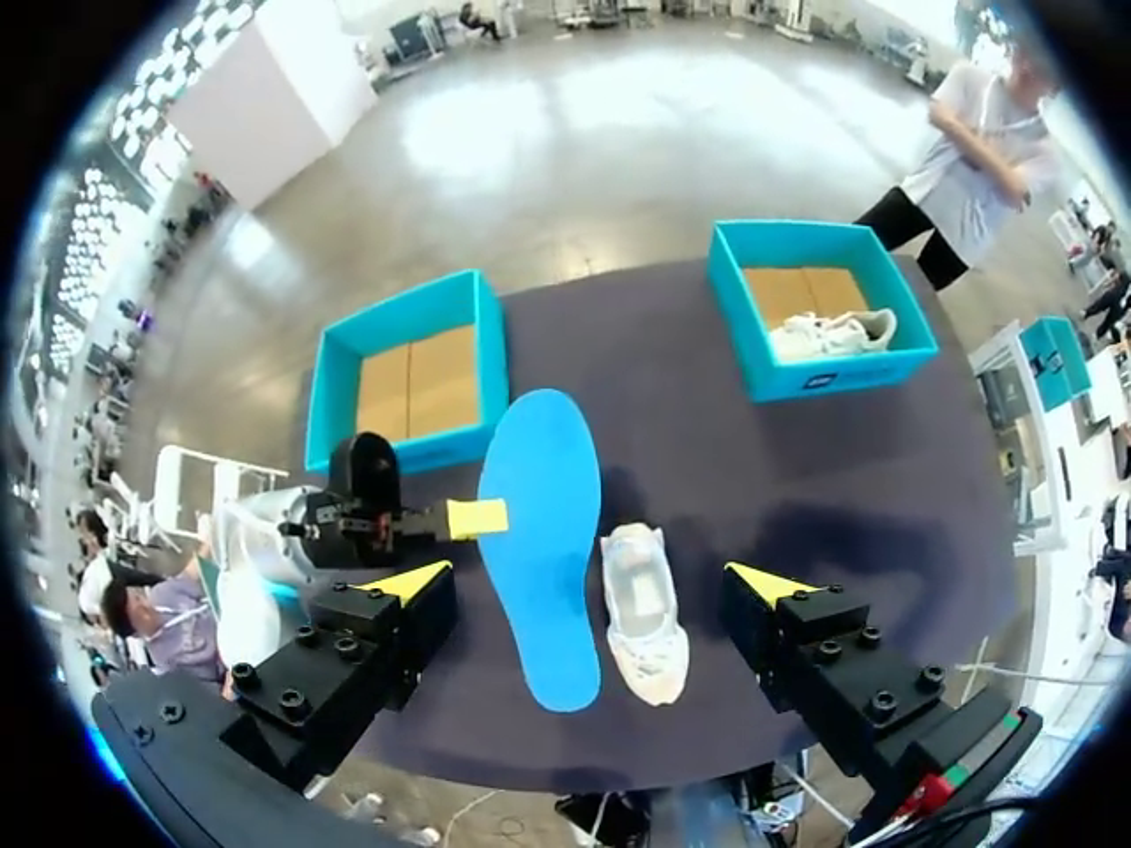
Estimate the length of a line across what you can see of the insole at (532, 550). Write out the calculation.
Physical size ≈ 7.7 cm
Edge pixels: (481, 550), (591, 550)
Size in the image = 591 − 481 = 110 px
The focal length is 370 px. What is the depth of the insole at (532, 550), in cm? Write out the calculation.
Depth = focal length × physical size / size in the image = 370 × 7.7 / 110 = 25.9 cm
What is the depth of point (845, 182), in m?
1.737
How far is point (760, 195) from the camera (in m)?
1.746
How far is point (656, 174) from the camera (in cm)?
187.2
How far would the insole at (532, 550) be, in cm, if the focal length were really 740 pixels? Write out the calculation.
Depth = focal length × physical size / size in the image = 740 × 7.7 / 110 = 51.8 cm
